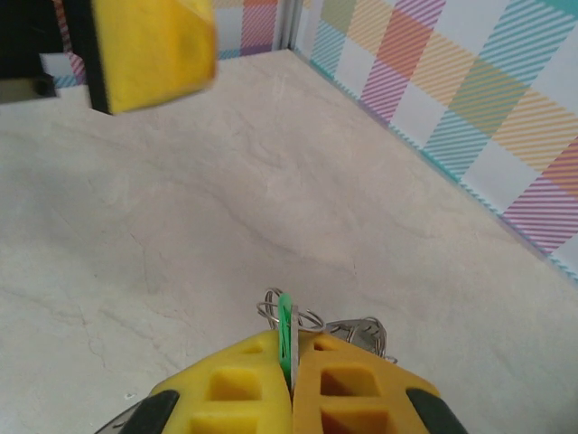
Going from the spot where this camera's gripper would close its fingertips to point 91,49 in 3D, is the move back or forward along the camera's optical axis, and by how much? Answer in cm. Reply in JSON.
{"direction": "forward", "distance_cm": 3.7}

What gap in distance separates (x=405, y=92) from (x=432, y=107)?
6.1cm

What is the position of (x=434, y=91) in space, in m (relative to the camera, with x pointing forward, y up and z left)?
(0.595, 0.213, -0.253)

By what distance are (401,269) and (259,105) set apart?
1.254ft

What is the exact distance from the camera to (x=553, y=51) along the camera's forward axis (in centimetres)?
44.8

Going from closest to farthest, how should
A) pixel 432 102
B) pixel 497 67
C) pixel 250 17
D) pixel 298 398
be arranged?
pixel 298 398
pixel 497 67
pixel 432 102
pixel 250 17

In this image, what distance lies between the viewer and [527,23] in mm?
459

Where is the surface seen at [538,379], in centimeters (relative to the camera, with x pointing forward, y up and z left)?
(39.2, -17.9, -28.3)

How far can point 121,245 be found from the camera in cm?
41.8

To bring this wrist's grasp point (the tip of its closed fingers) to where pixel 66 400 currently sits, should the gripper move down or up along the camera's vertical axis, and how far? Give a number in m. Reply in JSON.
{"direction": "down", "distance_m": 0.125}

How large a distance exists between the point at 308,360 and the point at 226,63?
0.742m

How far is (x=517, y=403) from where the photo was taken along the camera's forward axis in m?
0.370

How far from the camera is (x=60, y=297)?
1.202 feet

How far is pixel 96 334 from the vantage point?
34.8 centimetres

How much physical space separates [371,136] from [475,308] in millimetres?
337

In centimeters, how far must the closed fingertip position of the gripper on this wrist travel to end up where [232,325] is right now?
30.0

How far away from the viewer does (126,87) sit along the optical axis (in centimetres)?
12.8

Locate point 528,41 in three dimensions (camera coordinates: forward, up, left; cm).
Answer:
(46.5, 23.4, -32.3)

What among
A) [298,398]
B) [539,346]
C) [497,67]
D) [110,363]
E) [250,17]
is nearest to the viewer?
[298,398]

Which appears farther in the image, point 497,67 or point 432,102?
point 432,102

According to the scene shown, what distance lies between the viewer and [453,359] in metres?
0.391

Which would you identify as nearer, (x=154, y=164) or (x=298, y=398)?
(x=298, y=398)

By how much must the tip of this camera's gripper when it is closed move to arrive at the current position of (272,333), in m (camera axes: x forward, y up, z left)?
(-0.004, 0.006, 0.005)

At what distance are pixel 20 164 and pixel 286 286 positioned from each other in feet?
1.284

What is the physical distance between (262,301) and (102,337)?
0.542 ft

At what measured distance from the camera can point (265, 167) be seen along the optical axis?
0.540m

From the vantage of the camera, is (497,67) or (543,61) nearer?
(543,61)
